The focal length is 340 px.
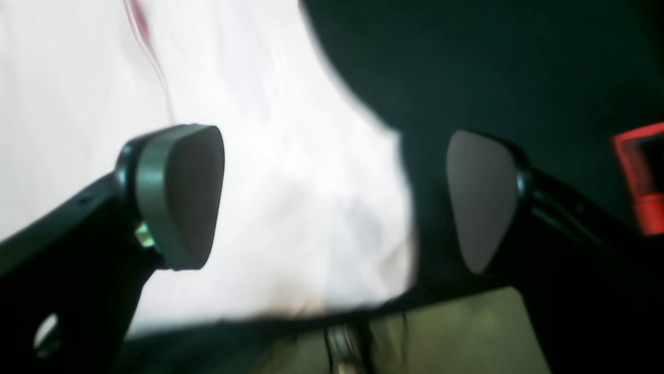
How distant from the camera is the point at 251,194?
0.772 feet

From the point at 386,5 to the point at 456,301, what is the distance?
0.184 metres

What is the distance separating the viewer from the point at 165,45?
0.248 meters

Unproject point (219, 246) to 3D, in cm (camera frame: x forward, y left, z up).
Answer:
(24.4, 8.1, -4.3)

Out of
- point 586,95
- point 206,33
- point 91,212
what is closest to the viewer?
point 91,212

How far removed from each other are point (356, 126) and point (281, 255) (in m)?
0.100

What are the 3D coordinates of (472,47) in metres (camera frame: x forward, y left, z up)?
(0.191, -0.081, 0.081)

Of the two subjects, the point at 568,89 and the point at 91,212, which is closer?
the point at 91,212

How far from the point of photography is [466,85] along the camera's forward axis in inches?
7.58

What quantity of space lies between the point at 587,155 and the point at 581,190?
0.063 feet

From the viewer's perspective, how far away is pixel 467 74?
19.2cm

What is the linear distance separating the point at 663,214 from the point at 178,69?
30.6 centimetres

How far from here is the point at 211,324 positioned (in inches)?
9.85

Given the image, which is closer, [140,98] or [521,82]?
[521,82]

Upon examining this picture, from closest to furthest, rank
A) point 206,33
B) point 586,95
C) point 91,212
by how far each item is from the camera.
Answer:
point 91,212, point 586,95, point 206,33

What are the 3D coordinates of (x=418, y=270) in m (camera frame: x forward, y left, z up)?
(0.205, -0.053, -0.051)

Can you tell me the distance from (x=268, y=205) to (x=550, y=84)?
184mm

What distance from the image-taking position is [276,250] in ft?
0.759

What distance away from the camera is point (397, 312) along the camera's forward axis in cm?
21.1

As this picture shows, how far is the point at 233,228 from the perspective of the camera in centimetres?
24.0

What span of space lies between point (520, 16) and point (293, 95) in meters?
0.141

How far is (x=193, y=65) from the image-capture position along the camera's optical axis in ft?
0.794

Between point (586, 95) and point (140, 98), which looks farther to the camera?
point (140, 98)
